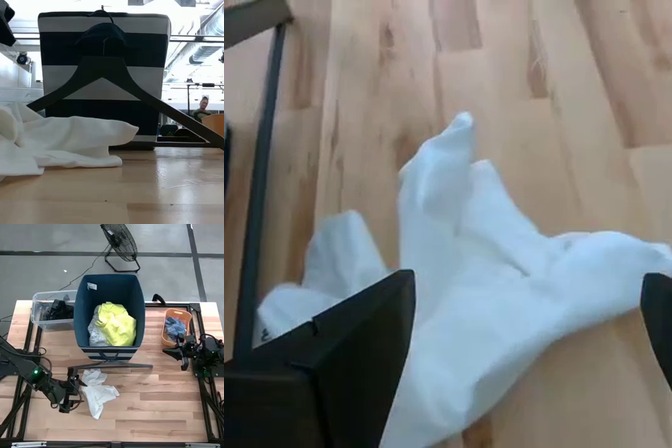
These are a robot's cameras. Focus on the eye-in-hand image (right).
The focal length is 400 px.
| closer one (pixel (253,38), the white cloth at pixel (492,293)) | white cloth at pixel (492,293) |
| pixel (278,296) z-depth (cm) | 22.2 |
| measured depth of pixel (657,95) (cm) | 29.8 |
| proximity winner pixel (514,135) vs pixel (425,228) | pixel (425,228) |
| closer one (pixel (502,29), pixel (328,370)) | pixel (328,370) |
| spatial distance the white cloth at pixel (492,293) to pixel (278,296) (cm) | 11.3 |
